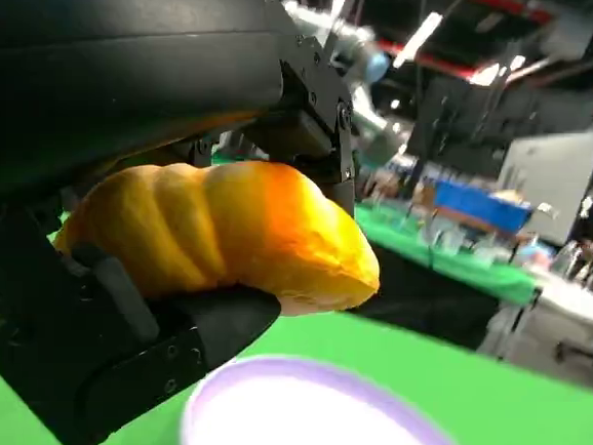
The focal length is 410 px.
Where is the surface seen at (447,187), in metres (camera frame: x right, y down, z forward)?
(0.460, -0.108, 1.235)

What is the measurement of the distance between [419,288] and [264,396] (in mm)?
882

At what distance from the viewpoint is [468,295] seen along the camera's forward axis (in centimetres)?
112.2

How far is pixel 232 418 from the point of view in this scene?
0.266m

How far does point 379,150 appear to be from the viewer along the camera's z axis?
1.881m

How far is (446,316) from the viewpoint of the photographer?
112.5 centimetres

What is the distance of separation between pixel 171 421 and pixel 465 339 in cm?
106.9

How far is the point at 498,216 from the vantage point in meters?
1.185

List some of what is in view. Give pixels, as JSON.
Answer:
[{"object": "roll", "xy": [225, 237]}, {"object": "plate", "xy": [295, 410]}]

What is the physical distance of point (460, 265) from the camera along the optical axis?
107.9 centimetres

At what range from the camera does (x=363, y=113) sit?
1850mm

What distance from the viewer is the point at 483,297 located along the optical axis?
112.8 cm

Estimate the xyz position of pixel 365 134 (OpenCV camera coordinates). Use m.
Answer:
(0.316, -0.403, 1.849)
